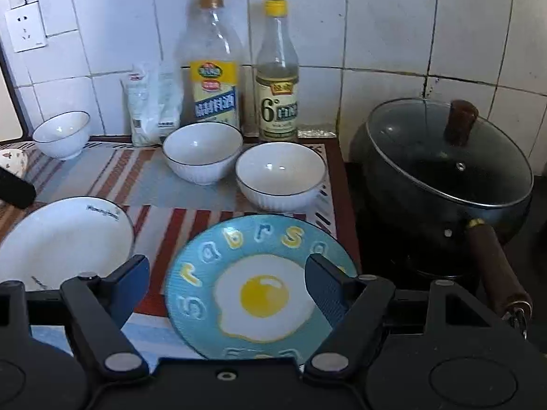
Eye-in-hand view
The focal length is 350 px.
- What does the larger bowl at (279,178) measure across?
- around 11.3cm
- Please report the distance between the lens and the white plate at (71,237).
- around 44.6cm
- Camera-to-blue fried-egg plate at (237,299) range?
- around 35.8cm
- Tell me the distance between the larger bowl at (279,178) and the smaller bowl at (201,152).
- around 13.4cm
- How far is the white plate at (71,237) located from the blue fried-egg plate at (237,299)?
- around 24.6cm
